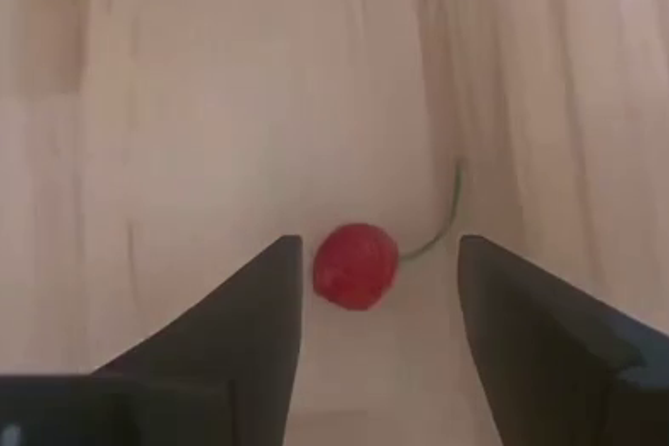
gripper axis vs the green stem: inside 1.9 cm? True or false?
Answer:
False.
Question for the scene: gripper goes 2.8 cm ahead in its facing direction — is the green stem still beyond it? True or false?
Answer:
True.
